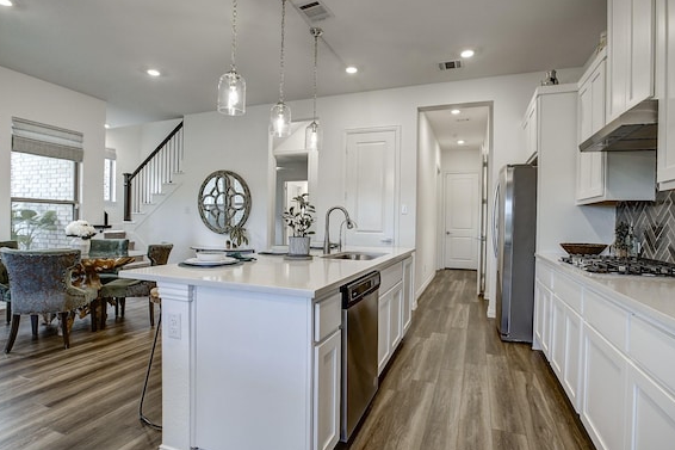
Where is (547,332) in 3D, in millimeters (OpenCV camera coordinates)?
(1631, 830, 2750)

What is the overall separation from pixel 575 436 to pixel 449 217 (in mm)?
6980

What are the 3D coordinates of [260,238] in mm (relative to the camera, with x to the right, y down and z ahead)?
(-1212, 206, 5704)

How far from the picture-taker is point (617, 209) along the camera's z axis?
2947 millimetres

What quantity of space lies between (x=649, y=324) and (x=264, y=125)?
530cm

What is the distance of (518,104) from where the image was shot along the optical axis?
4.20 meters

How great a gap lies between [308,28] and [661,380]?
3.44 m

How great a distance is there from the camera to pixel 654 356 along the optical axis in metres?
1.15

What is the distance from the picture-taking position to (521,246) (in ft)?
11.1

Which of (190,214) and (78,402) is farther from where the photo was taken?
(190,214)

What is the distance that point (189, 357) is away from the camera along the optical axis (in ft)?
5.41

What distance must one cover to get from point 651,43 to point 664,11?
0.14 metres

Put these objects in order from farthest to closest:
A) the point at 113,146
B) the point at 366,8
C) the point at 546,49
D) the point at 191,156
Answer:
the point at 113,146 > the point at 191,156 > the point at 546,49 > the point at 366,8

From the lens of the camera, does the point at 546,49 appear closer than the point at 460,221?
Yes

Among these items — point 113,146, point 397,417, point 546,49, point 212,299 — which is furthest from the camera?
point 113,146

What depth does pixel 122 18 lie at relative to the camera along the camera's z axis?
3.21 m

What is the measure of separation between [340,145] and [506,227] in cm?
254

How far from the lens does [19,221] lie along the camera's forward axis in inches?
184

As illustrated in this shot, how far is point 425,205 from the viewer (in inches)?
222

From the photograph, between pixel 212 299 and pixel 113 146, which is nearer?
pixel 212 299

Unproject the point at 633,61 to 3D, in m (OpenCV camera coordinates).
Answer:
(1.57, -0.87, 1.86)

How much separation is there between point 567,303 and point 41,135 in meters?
6.13

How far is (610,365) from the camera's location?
1.52 m
